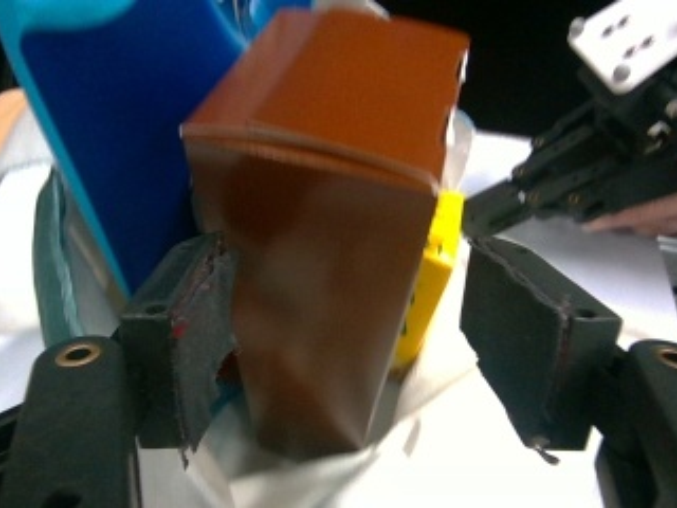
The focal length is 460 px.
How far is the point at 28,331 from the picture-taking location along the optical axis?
10.12 inches

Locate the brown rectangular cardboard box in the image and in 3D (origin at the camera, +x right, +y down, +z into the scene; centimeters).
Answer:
[328, 212], at (-0.2, -0.9, 10.3)

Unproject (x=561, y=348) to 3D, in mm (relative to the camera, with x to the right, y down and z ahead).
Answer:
(35, 15, 74)

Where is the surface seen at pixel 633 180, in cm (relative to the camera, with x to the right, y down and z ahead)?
(15.7, -3.9, 25.6)

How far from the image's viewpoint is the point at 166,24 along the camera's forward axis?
0.326 feet

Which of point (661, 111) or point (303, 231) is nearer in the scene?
point (303, 231)

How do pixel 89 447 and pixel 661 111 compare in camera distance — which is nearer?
pixel 89 447

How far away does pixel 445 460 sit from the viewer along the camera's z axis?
0.608 ft

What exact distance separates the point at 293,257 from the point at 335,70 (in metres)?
0.05

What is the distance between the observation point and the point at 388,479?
180 mm

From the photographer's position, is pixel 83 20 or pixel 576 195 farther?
pixel 576 195

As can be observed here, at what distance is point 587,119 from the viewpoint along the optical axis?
28.2cm

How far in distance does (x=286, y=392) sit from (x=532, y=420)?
9.9cm

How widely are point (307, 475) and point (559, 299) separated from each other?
149 mm

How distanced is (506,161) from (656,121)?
0.14 meters

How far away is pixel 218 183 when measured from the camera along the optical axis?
0.340 ft

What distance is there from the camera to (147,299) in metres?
0.07

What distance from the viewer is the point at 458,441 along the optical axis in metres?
0.19
